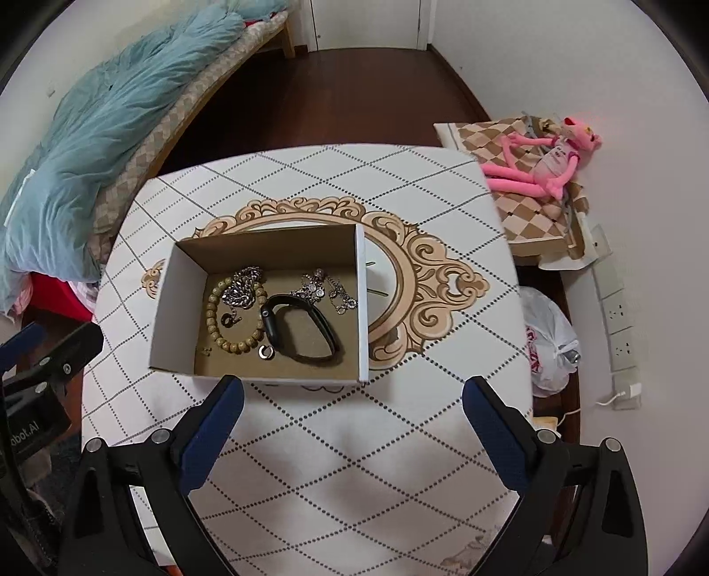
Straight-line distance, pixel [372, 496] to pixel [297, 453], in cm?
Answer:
7.9 cm
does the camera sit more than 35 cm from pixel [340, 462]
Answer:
No
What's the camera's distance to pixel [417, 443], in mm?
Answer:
214 mm
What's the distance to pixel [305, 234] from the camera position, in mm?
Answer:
219 mm
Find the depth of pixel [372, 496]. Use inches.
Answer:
7.8 in
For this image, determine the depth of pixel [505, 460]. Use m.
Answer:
0.070 m
